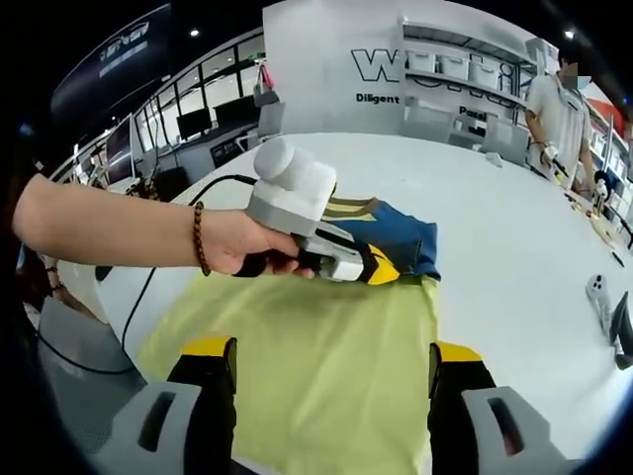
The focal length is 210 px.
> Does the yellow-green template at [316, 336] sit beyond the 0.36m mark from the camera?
No
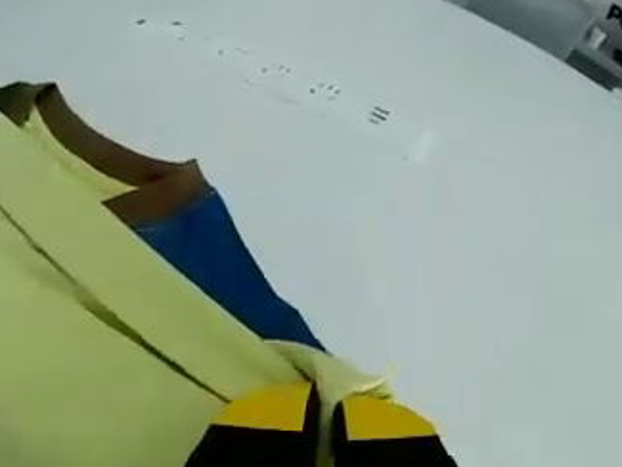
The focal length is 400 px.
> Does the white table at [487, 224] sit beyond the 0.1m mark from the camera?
Yes
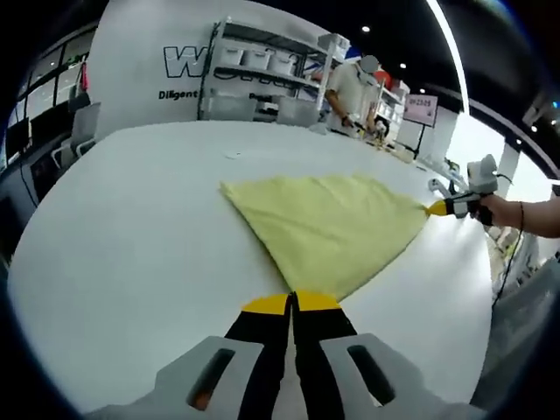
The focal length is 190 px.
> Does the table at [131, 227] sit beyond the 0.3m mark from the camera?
No
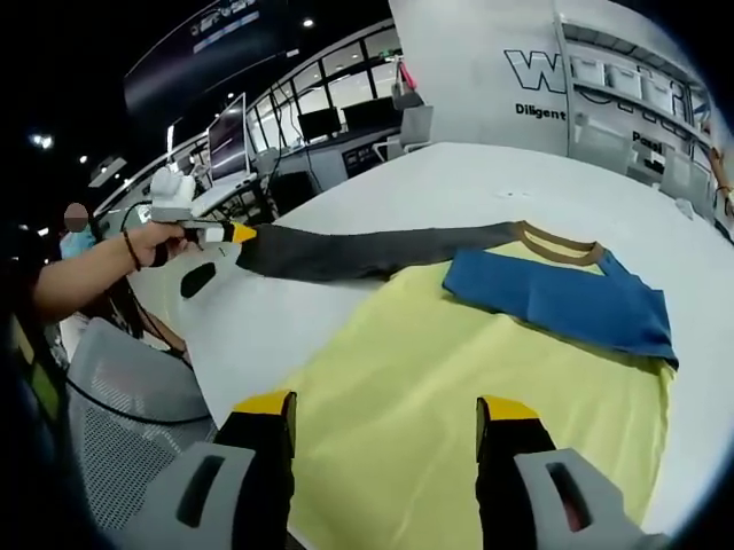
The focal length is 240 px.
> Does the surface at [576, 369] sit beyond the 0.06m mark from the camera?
Yes
